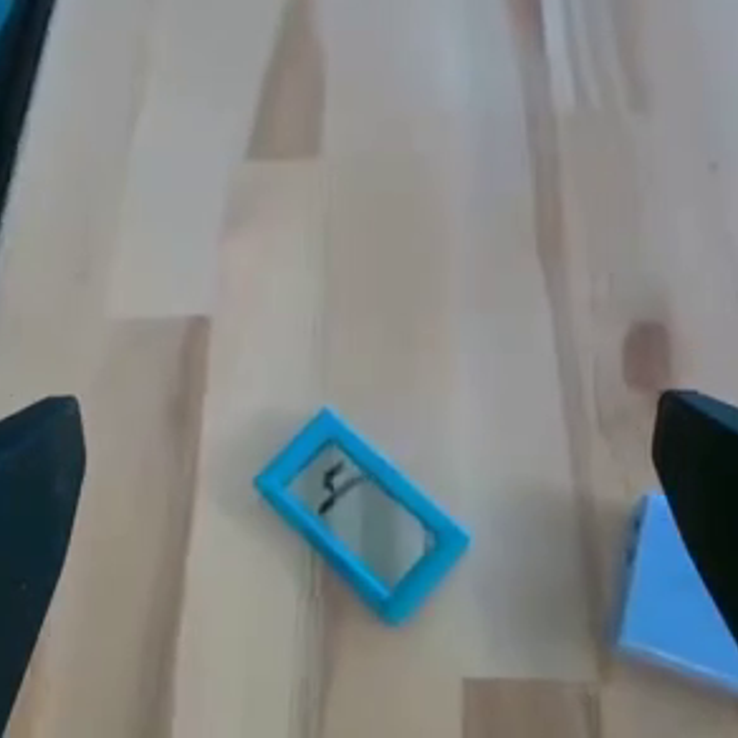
the blue block at (329, 433) measured length - 6.2 centimeters.
estimated depth of the blue block at (329, 433) - 26.8 centimeters.
the blue block at (329, 433) grasp width - 3.4 centimeters.
